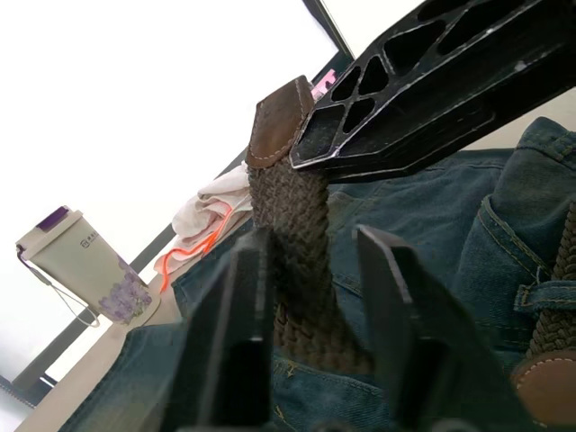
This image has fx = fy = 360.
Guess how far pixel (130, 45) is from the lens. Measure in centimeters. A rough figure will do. 86 cm.
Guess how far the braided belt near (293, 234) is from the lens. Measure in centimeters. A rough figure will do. 10 cm.
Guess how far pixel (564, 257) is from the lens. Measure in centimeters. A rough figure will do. 15 cm.
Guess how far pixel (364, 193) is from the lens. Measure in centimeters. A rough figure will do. 37 cm.
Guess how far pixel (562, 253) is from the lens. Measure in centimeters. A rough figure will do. 15 cm.
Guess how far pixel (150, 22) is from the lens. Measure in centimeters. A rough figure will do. 87 cm.
